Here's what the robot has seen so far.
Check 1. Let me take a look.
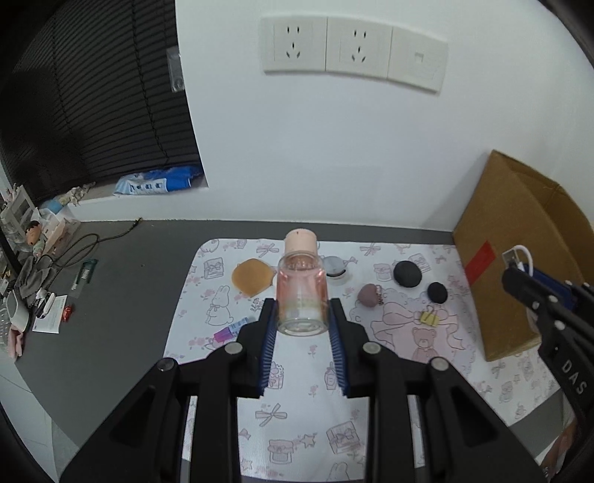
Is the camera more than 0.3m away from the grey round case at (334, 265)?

Yes.

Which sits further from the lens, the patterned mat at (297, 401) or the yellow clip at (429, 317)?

The yellow clip, by depth.

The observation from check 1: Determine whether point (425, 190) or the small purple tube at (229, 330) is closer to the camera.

That's the small purple tube at (229, 330).

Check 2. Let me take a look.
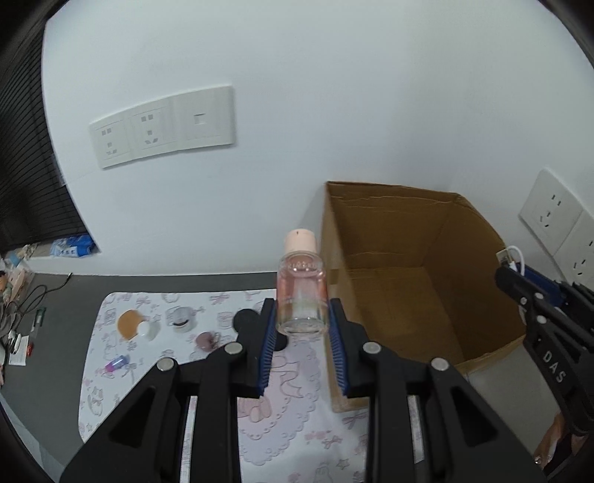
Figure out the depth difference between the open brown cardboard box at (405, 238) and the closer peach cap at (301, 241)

0.287m, approximately.

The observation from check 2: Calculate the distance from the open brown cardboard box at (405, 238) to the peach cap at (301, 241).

Straight line: 0.356m.

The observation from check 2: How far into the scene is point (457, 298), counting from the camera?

0.365m from the camera.

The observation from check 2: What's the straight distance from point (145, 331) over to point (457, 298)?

Somewhere around 0.608m.

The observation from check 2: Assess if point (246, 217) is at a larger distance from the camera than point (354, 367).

Yes.

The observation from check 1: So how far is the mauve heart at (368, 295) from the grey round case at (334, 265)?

That's roughly 0.076m.

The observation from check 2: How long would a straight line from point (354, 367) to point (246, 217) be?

~0.346m

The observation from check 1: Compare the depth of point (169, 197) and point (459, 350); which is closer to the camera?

Point (459, 350) is nearer the lens.

